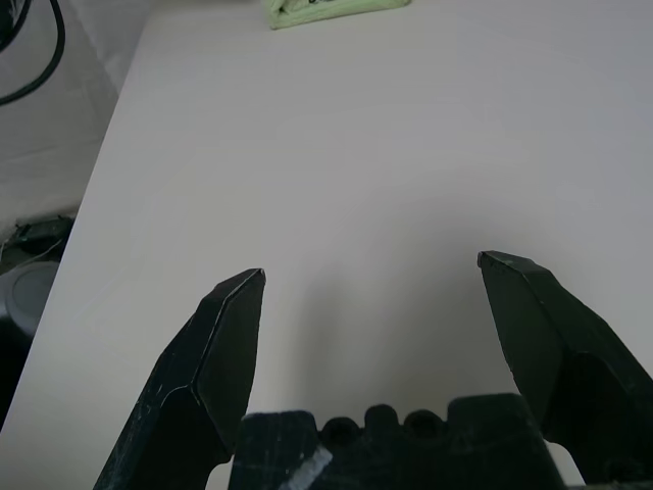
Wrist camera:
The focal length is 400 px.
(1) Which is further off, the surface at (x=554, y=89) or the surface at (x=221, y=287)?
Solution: surface at (x=554, y=89)
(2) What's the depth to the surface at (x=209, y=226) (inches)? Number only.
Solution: 8.6
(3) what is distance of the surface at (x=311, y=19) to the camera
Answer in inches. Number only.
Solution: 14.5
